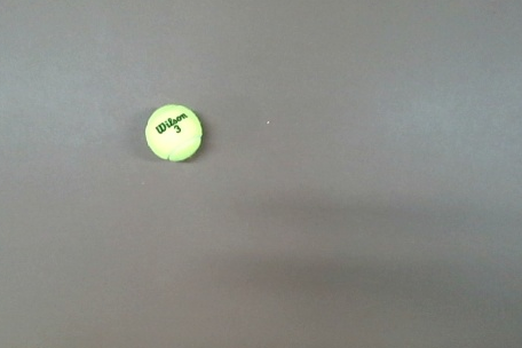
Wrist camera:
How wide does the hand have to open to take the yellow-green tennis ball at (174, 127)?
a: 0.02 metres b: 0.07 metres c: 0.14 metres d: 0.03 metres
b
